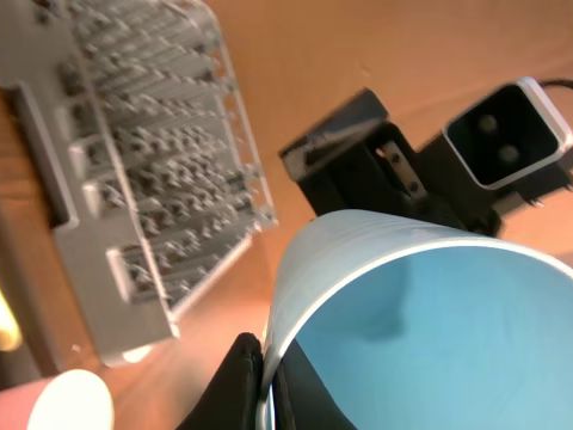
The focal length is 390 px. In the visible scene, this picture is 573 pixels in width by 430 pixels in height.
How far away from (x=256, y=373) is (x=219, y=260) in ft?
2.017

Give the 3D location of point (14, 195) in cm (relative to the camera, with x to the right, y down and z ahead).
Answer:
(-26.6, -1.9, 36.0)

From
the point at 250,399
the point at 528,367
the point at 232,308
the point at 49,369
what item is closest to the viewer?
the point at 250,399

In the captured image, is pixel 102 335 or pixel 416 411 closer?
pixel 416 411

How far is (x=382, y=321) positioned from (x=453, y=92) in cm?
87.3

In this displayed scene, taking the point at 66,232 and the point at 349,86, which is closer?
the point at 66,232

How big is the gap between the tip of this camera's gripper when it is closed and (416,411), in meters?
0.052

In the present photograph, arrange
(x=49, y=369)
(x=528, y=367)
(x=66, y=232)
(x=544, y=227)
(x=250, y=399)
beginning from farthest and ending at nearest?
1. (x=544, y=227)
2. (x=66, y=232)
3. (x=49, y=369)
4. (x=528, y=367)
5. (x=250, y=399)

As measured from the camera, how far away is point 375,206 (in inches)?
9.14

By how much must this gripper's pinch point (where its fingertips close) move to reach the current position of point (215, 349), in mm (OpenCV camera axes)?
(-119, 204, 584)

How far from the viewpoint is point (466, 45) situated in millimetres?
856

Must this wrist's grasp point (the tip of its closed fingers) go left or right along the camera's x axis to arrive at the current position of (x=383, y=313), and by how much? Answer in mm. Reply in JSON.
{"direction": "right", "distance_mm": 41}

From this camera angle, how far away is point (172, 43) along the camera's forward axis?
2.040 ft

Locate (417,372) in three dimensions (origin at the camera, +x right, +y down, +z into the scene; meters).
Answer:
(0.039, 0.048, 0.120)

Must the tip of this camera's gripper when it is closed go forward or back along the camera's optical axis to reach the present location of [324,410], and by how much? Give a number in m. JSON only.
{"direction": "back", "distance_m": 0.036}

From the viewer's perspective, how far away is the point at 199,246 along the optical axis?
0.667m

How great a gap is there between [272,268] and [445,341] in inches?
37.41

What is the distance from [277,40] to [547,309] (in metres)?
0.919

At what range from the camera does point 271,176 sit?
3.227ft

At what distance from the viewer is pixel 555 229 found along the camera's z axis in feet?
3.142

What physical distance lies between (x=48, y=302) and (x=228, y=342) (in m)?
0.414

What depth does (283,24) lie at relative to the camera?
0.888 meters

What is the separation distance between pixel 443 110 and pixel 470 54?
0.126 m

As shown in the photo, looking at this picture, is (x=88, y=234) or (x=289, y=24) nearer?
(x=88, y=234)

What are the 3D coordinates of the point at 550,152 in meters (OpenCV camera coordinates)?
(0.122, -0.029, 0.187)

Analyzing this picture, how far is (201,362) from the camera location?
62.0cm

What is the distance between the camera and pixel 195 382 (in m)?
0.591
